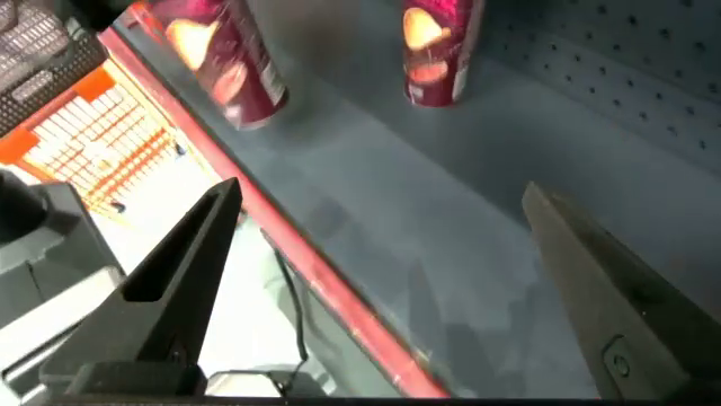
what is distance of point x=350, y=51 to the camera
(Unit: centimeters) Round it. The range from the camera to point x=350, y=51 is 47 cm.
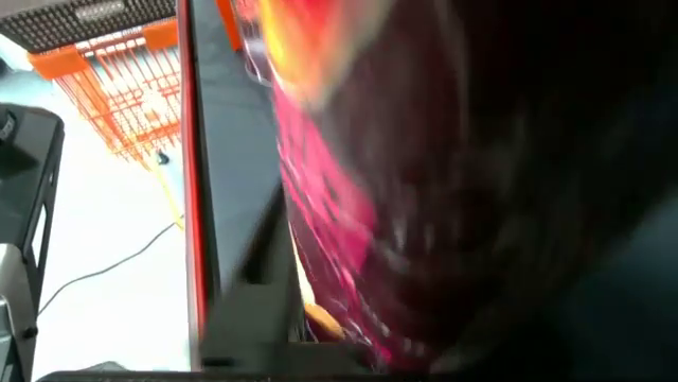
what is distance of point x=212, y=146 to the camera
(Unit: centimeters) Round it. The range from the camera to point x=212, y=146 is 25 cm.
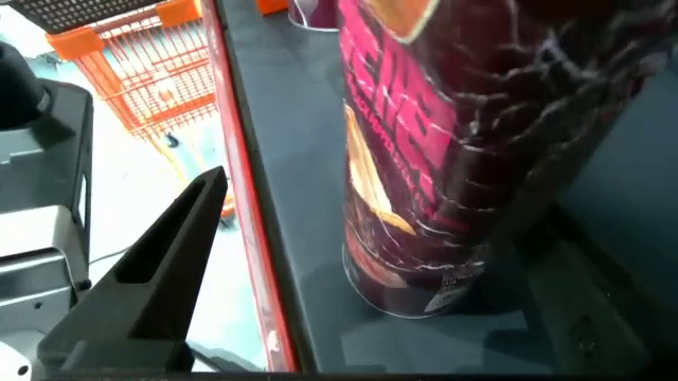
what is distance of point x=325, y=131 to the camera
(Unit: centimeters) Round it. The range from the camera to point x=325, y=131 is 24 cm.
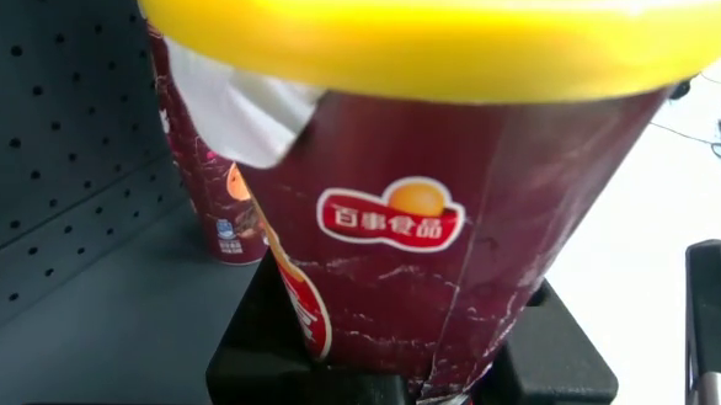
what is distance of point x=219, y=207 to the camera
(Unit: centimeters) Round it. The range from the camera to point x=219, y=207 is 27 cm.
